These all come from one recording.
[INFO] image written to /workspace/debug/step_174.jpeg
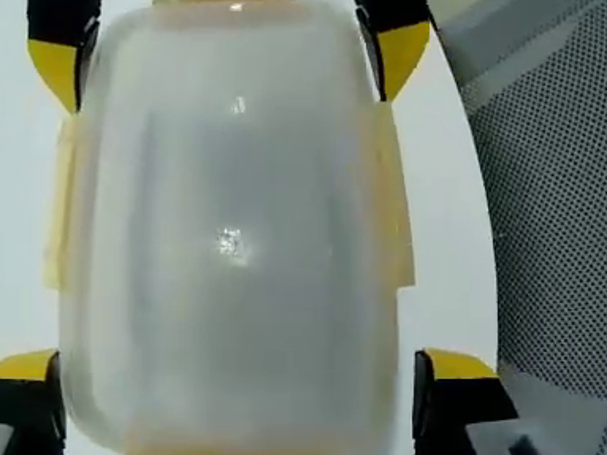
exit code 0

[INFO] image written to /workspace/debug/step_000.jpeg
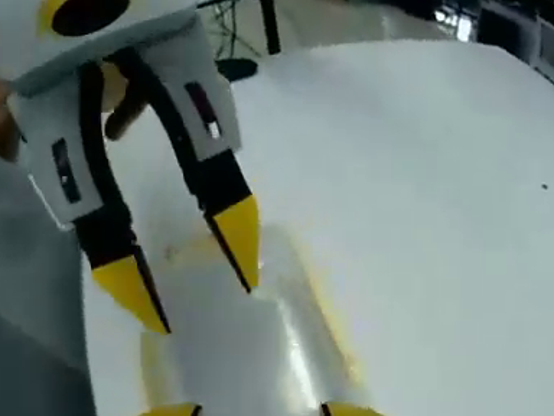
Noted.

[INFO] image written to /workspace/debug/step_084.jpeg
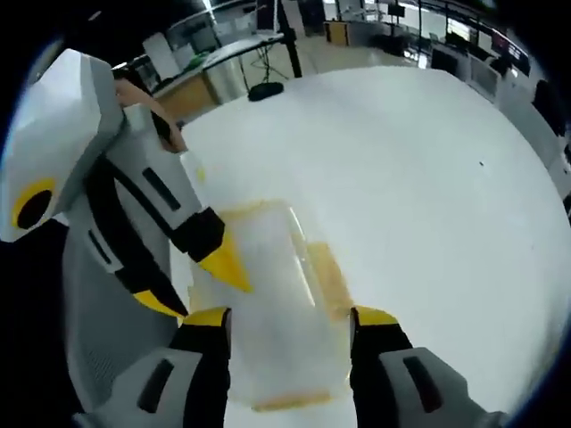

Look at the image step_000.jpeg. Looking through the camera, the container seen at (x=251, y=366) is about 21 cm away.
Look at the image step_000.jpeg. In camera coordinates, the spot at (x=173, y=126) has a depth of 13 cm.
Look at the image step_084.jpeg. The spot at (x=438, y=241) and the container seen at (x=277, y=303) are 22 cm apart.
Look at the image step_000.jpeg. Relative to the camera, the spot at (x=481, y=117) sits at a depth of 42 cm.
